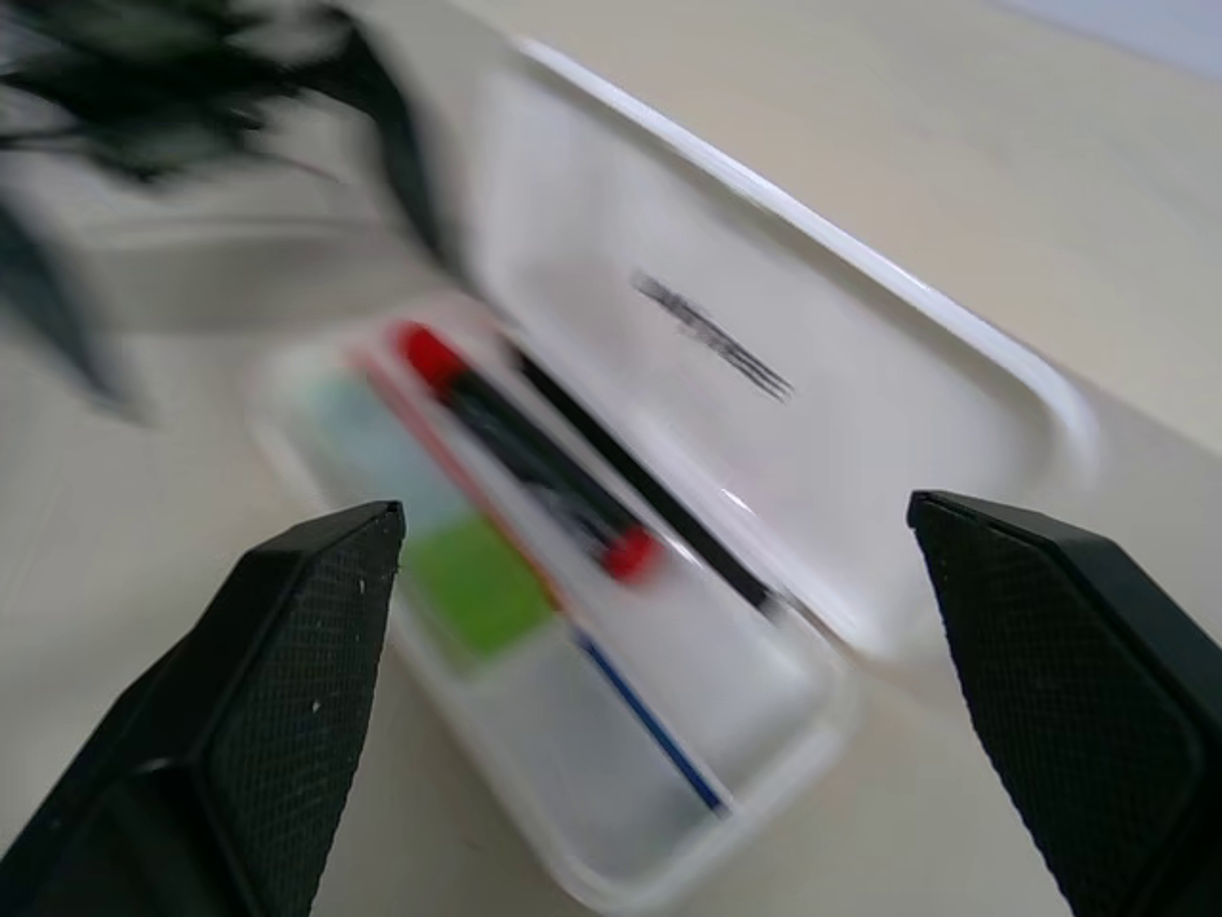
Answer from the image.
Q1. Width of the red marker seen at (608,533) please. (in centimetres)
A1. 1.6 cm

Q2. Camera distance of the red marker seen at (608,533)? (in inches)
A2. 8.9 in

